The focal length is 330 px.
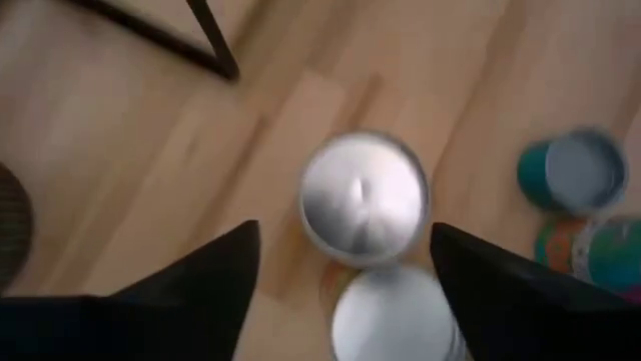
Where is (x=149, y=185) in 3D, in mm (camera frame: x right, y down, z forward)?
(-136, 1, 253)

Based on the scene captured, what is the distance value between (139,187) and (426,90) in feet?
0.803

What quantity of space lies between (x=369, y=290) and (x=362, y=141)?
0.241 ft

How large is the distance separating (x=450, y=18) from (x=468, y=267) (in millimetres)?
265

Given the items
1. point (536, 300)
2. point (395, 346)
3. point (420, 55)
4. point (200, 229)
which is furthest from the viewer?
point (420, 55)

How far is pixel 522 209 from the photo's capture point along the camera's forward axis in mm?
269

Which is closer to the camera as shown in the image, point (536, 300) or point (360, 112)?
point (536, 300)

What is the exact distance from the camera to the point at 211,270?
7.0 centimetres

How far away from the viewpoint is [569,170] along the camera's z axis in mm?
247

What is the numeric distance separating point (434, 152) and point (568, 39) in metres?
0.162

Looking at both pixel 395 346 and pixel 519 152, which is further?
pixel 519 152

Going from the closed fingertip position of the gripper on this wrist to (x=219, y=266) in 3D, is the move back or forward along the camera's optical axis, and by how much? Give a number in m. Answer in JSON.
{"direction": "back", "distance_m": 0.037}

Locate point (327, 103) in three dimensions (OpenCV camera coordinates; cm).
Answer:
(0.3, -6.6, 26.6)

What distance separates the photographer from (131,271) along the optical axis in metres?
0.247

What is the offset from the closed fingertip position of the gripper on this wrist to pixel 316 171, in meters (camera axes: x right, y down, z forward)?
(-0.013, -0.025, 0.054)

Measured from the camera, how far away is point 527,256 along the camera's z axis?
0.874 ft

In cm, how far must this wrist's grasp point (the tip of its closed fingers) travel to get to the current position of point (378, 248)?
5.4

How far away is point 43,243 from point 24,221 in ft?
0.068

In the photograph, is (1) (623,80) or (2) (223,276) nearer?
(2) (223,276)

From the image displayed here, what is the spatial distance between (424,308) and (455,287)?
75mm

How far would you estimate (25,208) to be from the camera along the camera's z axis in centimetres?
24.0

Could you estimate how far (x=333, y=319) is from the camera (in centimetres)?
15.8

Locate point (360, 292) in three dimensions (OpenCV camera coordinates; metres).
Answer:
(0.018, 0.053, 0.157)

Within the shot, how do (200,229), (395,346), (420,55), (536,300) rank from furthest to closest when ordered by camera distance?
(420,55) → (200,229) → (395,346) → (536,300)

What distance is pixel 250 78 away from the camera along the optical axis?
0.265 m

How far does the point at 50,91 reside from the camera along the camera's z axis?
0.254 metres

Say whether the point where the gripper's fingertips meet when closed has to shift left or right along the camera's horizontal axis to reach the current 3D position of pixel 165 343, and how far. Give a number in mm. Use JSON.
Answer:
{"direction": "left", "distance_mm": 36}
